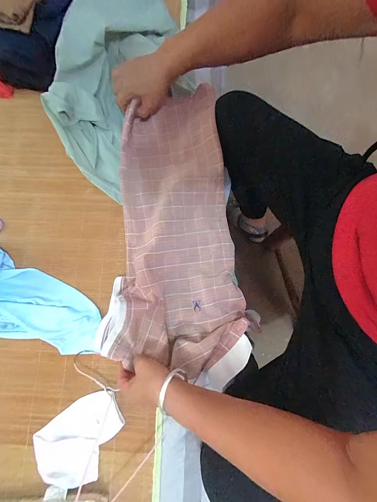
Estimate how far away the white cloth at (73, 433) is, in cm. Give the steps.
Endpoints: (40, 476), (121, 413)
Actual size ≈ 18.8 cm
Size in pixels = √((121 - 40)² + (476 - 413)²) = 103 px
Focal length ≈ 230 px
Distance from the camera = focal length × actual size / size in pixels = 230 × 18.8 / 103 = 42.0 cm
